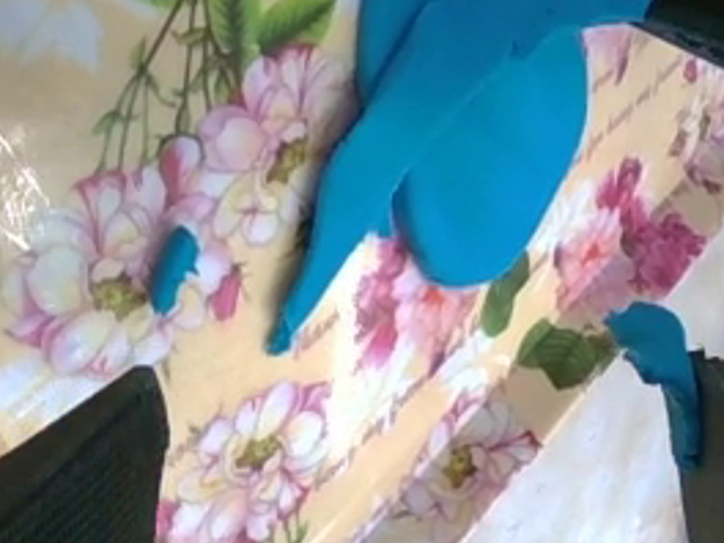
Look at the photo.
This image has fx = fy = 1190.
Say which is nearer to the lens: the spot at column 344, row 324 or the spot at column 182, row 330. the spot at column 182, row 330
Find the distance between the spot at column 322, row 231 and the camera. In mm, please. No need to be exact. 212mm
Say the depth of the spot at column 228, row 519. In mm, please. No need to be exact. 222mm
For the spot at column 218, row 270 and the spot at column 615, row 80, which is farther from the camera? the spot at column 615, row 80
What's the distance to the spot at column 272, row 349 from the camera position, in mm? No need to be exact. 216mm
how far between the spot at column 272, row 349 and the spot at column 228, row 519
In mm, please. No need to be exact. 33mm
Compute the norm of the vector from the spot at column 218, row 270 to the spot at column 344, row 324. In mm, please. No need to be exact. 38mm
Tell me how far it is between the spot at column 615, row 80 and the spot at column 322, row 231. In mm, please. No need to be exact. 107mm
